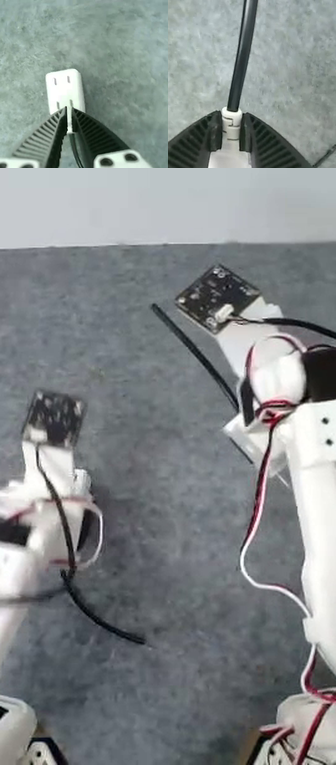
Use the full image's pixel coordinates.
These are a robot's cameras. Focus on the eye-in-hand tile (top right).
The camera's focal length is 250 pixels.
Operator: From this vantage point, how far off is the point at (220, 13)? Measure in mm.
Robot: It's roughly 232 millimetres from the lens.
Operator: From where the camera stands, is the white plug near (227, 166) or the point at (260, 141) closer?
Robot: The point at (260, 141) is closest.
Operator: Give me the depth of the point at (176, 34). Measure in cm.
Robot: About 22.7 centimetres from the camera.
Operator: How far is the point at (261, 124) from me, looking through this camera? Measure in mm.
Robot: It's about 121 millimetres away.
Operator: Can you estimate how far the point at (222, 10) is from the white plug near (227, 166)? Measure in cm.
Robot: Close to 14.7 centimetres.
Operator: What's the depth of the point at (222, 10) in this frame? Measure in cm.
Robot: Maybe 23.2 centimetres.
